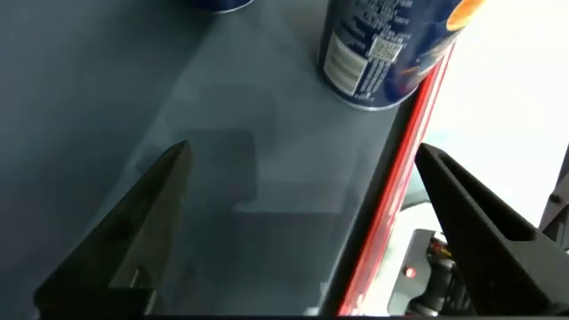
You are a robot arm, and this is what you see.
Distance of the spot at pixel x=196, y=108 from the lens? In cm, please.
That's 18.5 cm.
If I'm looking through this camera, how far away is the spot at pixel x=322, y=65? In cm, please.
I'd say 17.9 cm.
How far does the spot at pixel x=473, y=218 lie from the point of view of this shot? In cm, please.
Looks like 8.9 cm.
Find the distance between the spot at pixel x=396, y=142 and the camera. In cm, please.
Close to 17.9 cm.
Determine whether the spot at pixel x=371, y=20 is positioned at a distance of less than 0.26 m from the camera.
Yes.
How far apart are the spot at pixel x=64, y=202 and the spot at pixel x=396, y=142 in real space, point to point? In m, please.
The distance is about 0.203 m.
